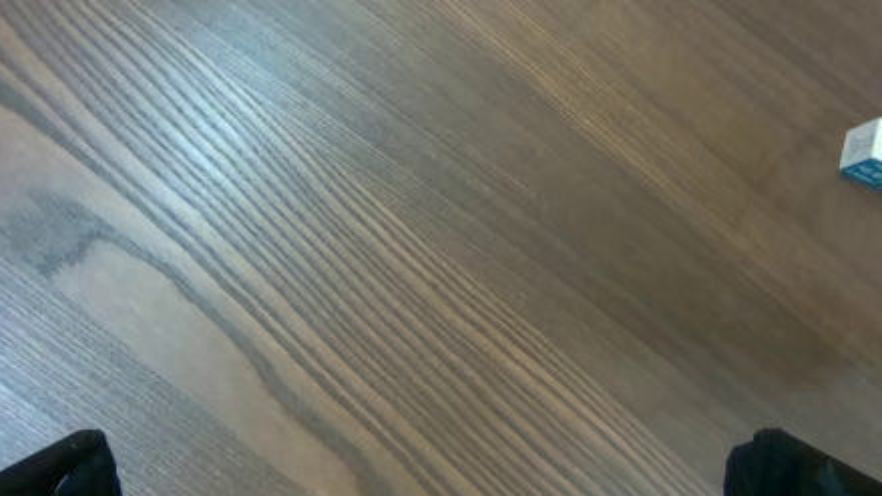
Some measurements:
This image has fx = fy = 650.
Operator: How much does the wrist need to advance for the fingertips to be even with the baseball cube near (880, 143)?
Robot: Approximately 33.0cm.
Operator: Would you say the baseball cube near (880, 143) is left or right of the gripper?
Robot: For the baseball cube near (880, 143), it's right.
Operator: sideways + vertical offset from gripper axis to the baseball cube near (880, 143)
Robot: The gripper should go 28.8cm to the right and 5.8cm down.
